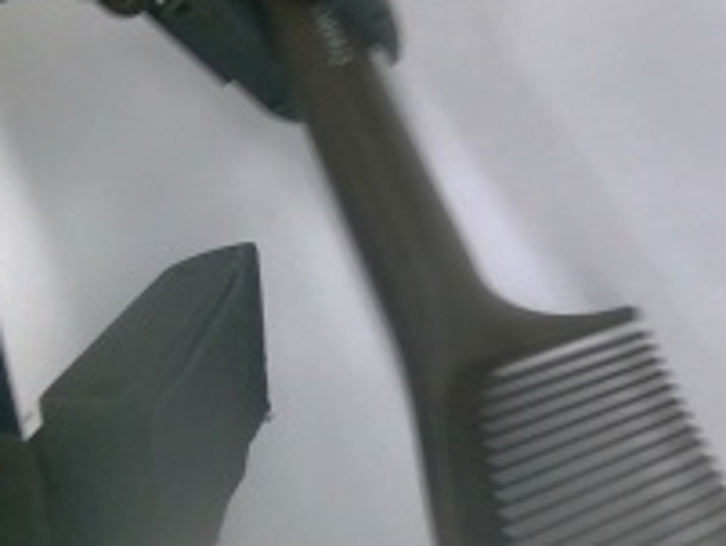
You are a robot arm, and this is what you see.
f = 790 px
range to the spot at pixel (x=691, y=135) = 7 inches.
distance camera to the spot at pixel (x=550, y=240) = 7 inches.
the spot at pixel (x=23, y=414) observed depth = 9 inches.
